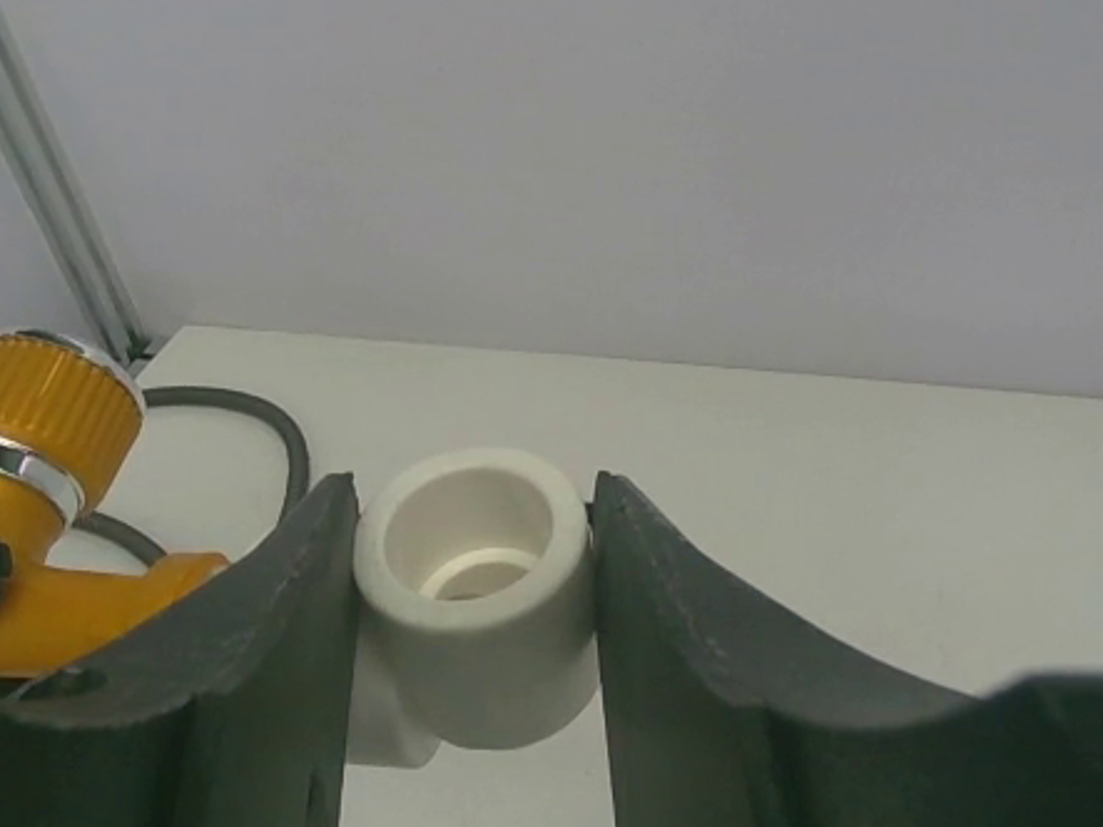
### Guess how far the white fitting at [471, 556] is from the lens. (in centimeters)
14.7 cm

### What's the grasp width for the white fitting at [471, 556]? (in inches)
1.2 in

